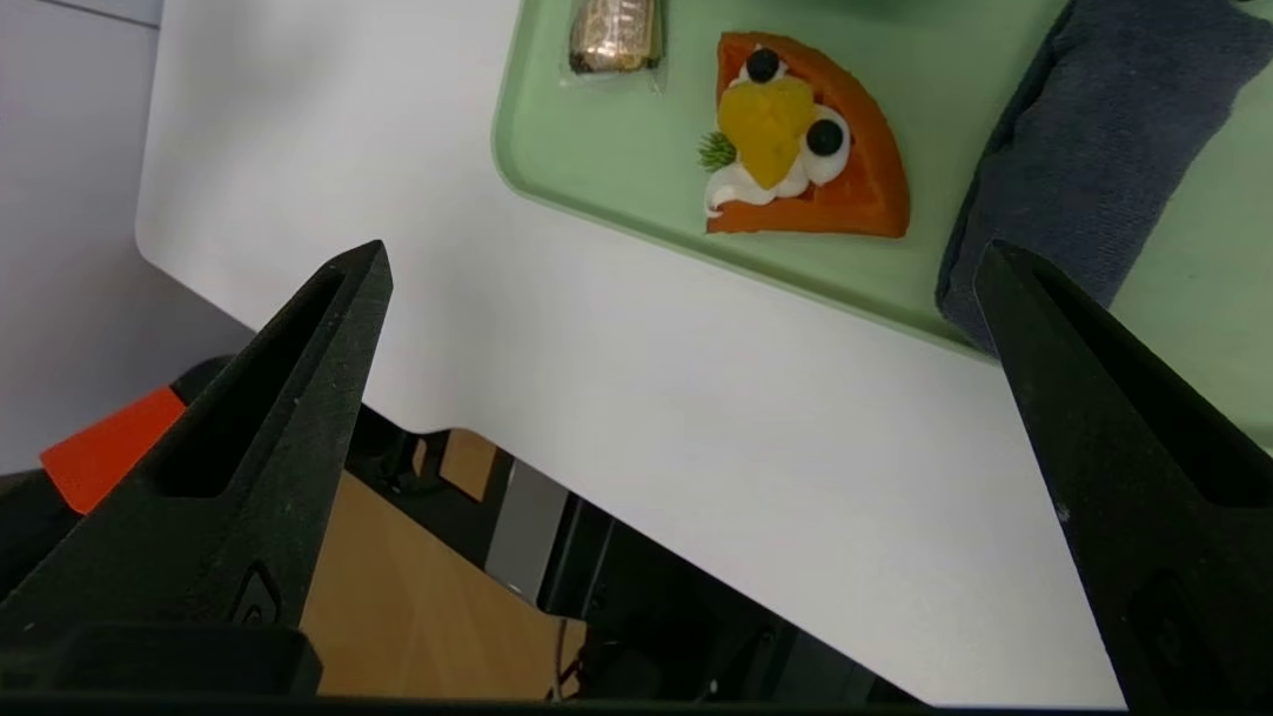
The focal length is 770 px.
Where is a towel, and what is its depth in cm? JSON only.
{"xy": [1154, 49], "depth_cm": 21.8}
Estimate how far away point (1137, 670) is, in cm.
7.8
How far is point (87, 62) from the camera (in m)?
0.618
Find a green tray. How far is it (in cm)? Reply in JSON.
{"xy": [1238, 302], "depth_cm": 24.8}
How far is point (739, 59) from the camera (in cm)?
30.8
